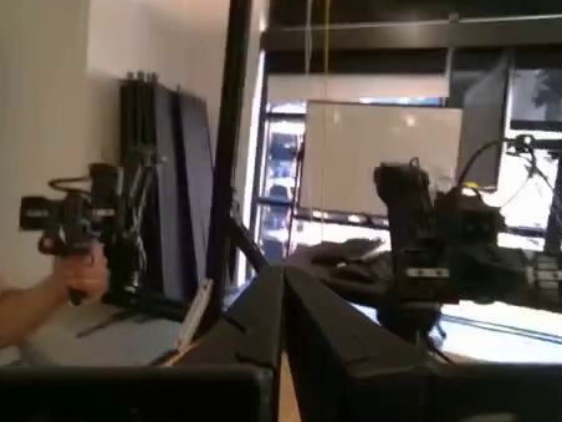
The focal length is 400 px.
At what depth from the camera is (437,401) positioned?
0.122 ft

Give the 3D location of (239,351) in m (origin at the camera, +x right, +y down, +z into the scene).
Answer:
(-0.006, 0.022, 0.061)

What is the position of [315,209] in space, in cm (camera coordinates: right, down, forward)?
(28.5, -1.1, 351.9)

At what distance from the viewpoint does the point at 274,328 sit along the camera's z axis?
0.232 feet

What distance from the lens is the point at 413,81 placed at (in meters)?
3.41

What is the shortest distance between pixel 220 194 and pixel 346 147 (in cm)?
271.7

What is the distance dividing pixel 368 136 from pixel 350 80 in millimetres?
538

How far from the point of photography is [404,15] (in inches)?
135.55

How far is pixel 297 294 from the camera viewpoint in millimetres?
87

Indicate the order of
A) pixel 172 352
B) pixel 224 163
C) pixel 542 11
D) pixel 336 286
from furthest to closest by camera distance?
pixel 542 11 → pixel 336 286 → pixel 224 163 → pixel 172 352

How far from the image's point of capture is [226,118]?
0.86 metres

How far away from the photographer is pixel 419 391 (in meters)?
0.04

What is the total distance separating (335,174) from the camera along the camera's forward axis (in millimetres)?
3470

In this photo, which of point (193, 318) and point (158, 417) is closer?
point (158, 417)

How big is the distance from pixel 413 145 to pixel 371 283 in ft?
8.14

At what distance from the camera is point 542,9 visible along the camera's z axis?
125.56 inches

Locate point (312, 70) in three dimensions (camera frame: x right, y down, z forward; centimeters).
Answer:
(27.2, -124.5, 362.0)

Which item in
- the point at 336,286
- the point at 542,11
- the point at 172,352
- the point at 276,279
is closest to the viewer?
the point at 276,279

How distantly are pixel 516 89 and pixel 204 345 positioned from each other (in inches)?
148.93

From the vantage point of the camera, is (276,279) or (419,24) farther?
(419,24)

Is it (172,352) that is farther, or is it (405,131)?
(405,131)

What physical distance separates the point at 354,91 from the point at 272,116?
73.2 centimetres

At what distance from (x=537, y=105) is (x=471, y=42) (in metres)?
0.69
